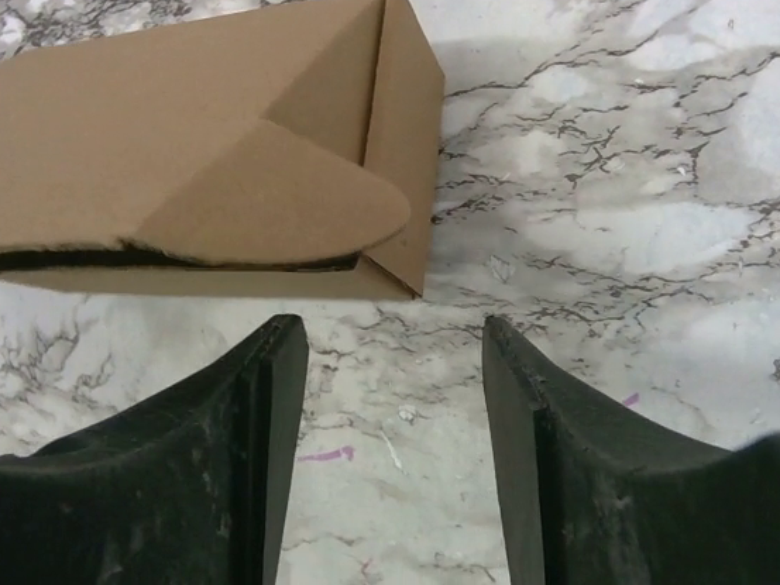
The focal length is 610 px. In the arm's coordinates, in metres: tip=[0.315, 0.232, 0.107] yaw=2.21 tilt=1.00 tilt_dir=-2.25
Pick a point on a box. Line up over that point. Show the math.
Box: at (196, 157)
Where the gripper would land: (490, 319)
Gap right in the picture ~ -0.022 m
Gap up in the picture ~ 0.036 m
Picture right, in the arm's axes = (cos(yaw), sin(yaw)) = (cos(2.21), sin(2.21)) = (-0.597, 0.803)
Picture up, in the arm's axes = (-sin(yaw), cos(yaw)) = (-0.803, -0.597)
Move = gap right * picture right + gap up * picture up = -0.022 * (-0.597, 0.803) + 0.036 * (-0.803, -0.597) = (-0.016, -0.039) m
Target = tip + move = (0.315, 0.232) + (-0.016, -0.039) = (0.299, 0.193) m
Distance to move = sqrt((-0.016)**2 + (-0.039)**2) = 0.042 m
Lined up already (within 0.02 m)? 0.042 >= 0.02, so no
